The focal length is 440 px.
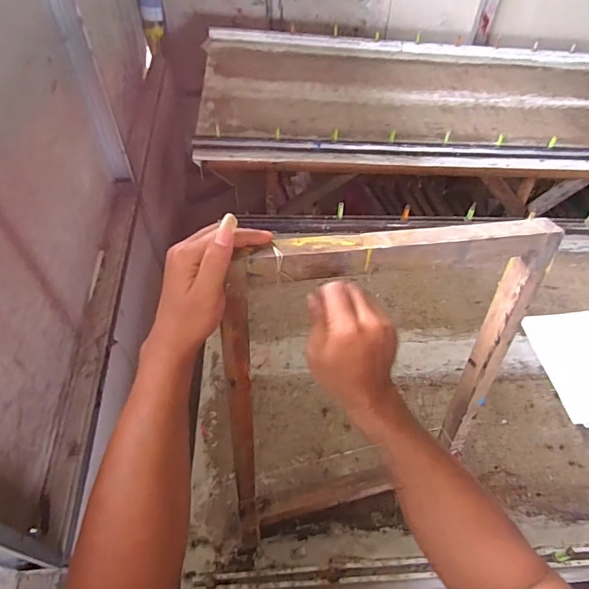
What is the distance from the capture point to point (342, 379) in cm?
41.4

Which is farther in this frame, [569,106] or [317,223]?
[569,106]

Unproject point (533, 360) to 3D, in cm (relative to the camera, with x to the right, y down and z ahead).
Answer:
(54.2, 15.4, 94.3)

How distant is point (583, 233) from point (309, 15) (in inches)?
61.93

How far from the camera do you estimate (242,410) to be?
0.514 metres

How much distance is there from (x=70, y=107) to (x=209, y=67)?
0.671m

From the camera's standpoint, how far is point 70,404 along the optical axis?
3.457 feet

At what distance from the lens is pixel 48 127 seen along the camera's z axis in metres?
1.093

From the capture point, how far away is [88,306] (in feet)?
4.021

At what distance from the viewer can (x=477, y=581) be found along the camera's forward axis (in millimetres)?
369

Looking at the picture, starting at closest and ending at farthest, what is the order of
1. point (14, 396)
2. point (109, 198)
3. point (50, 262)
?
point (14, 396) → point (50, 262) → point (109, 198)

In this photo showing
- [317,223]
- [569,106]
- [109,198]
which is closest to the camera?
[317,223]

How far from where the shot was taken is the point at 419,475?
402 millimetres

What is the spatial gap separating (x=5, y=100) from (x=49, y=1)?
349mm

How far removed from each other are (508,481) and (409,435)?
0.483 m

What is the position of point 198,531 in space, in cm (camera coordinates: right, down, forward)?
(-15.8, 40.1, 70.0)

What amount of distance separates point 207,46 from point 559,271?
151.1 cm

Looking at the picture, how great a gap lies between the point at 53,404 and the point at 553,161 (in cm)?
160.5

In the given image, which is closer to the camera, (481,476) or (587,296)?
(481,476)

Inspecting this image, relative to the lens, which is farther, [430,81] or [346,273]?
[430,81]

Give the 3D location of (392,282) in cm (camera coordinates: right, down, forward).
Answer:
(24.7, -2.2, 107.5)

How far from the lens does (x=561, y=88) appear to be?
5.804ft

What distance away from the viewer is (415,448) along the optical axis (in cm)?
40.6
